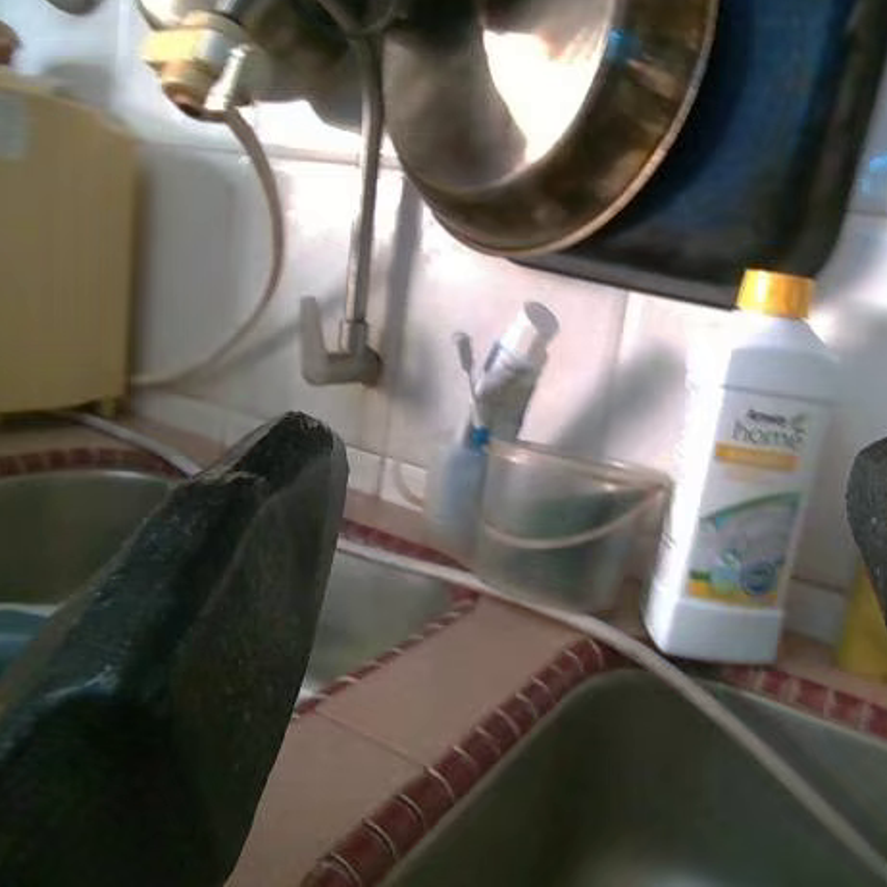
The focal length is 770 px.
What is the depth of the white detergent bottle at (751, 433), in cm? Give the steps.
True size ~ 22.5 cm
Opposite edges: (711, 658), (780, 274)
Apparent size = sqrt((780 - 711)**2 + (658 - 274)**2) = 390 px
Distance = focal length * true size / apparent size = 770 * 22.5 / 390 = 44.4 cm
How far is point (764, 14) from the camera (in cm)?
44.0
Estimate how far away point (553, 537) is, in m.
0.460
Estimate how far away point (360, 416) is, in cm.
66.9
